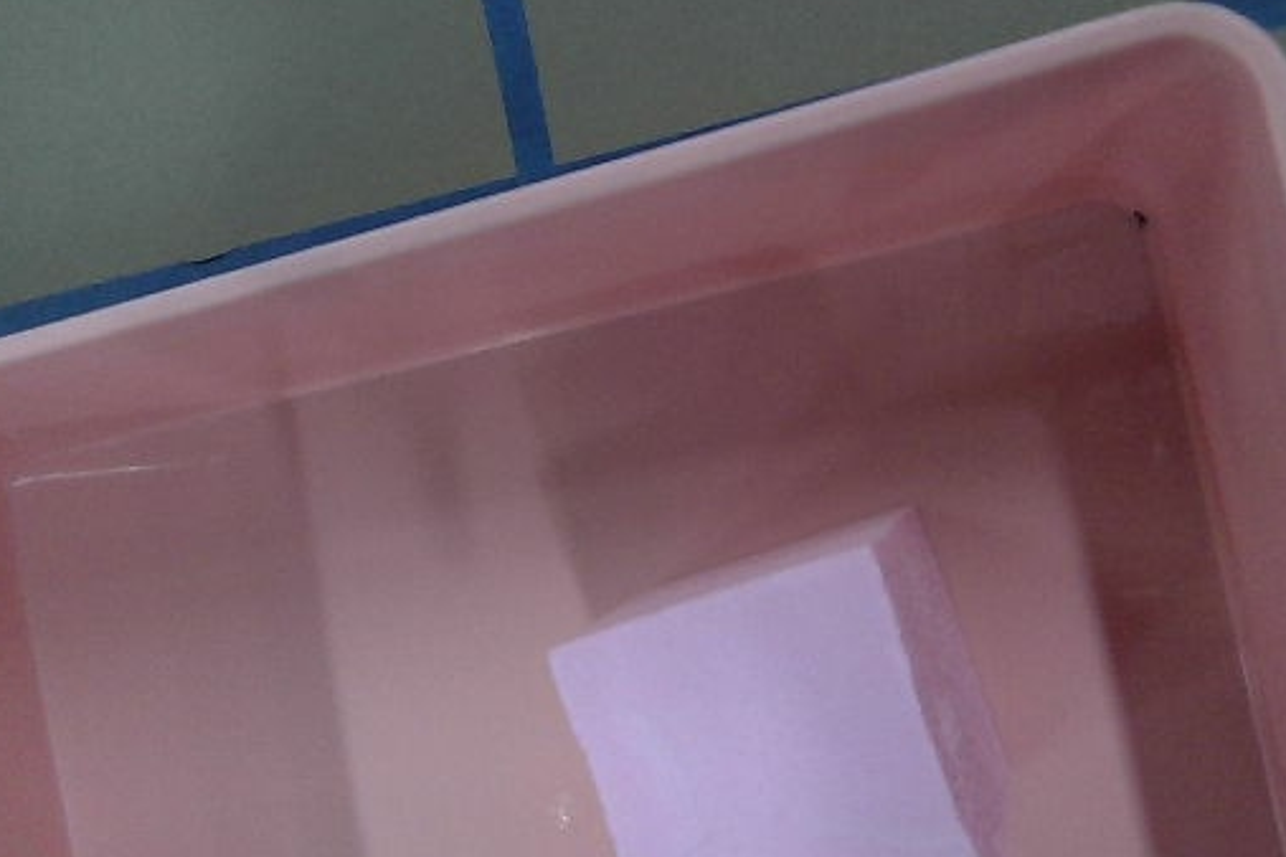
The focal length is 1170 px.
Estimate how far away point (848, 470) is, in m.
0.256
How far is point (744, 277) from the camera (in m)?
0.259
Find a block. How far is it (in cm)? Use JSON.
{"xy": [779, 713], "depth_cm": 19.8}
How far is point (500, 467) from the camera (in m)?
0.280
